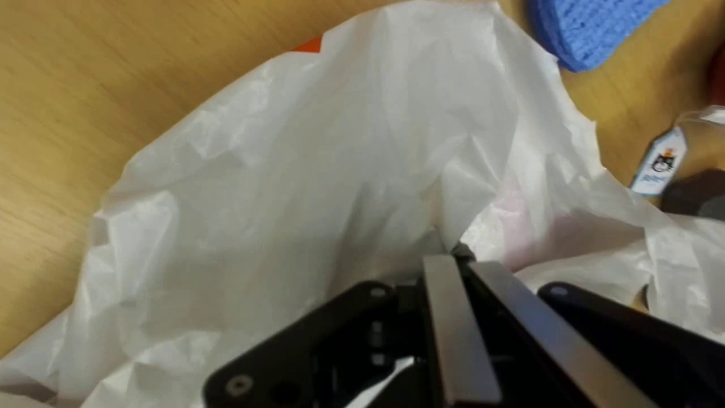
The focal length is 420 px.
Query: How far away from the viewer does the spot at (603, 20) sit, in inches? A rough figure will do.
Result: It's 8 inches away.
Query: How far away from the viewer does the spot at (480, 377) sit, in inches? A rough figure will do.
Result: It's 3 inches away.
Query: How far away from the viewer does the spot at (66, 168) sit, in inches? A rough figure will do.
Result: It's 8 inches away.
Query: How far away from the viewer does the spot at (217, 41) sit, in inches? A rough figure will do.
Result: It's 8 inches away.
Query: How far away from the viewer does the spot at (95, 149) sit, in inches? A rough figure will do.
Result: It's 8 inches away.
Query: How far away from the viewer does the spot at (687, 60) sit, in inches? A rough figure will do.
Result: It's 10 inches away.
